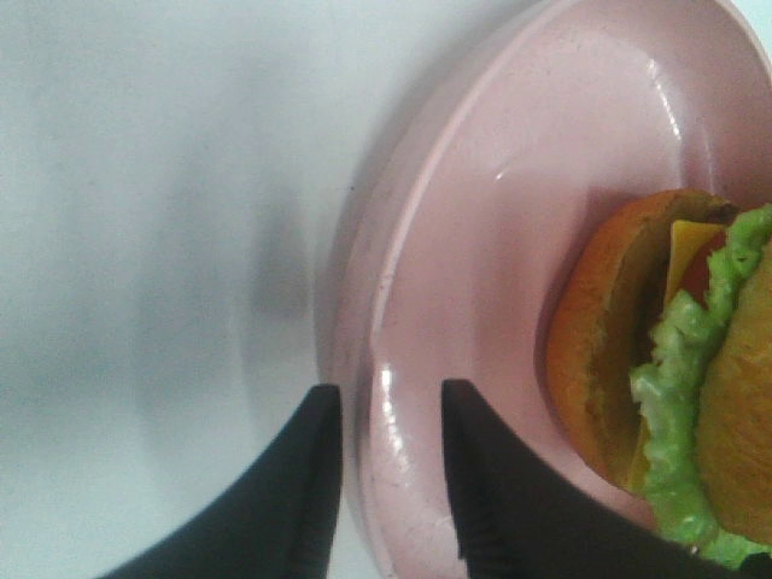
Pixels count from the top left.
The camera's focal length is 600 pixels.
Horizontally, the round pink plate located at <483, 241> is offset from the gripper to the right.
The burger located at <676, 386> is positioned to the gripper's right.
The gripper's remaining advance to be level with the burger located at <676, 386> is 1.6 inches.
